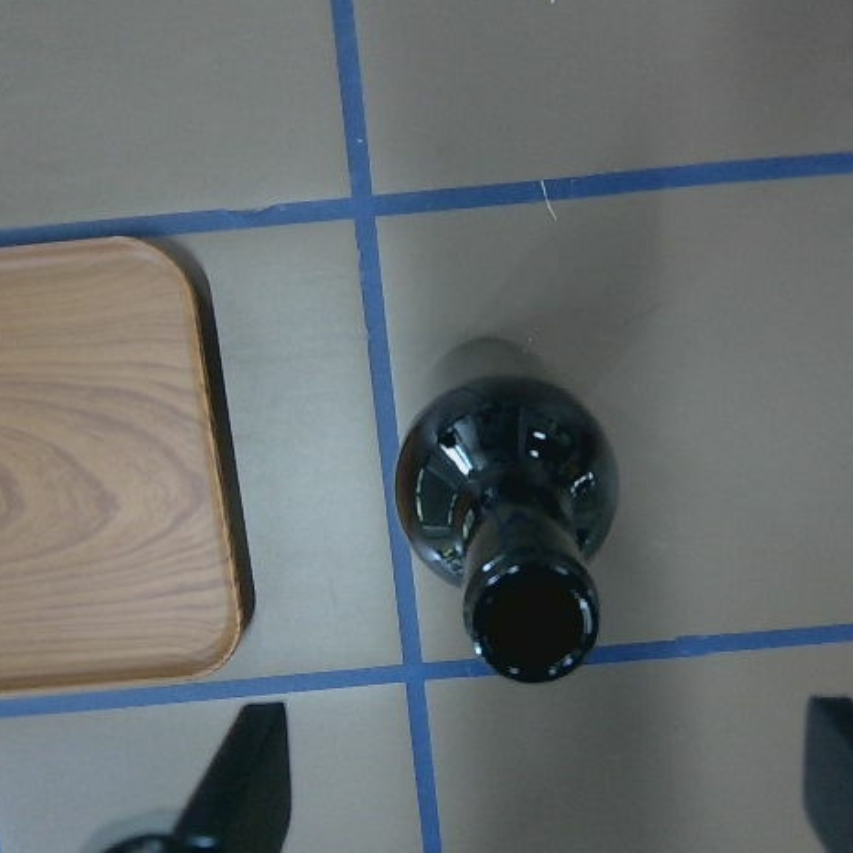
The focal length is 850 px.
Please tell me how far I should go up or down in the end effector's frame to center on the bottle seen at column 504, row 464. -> Up 3.4 centimetres
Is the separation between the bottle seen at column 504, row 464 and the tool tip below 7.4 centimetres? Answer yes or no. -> No
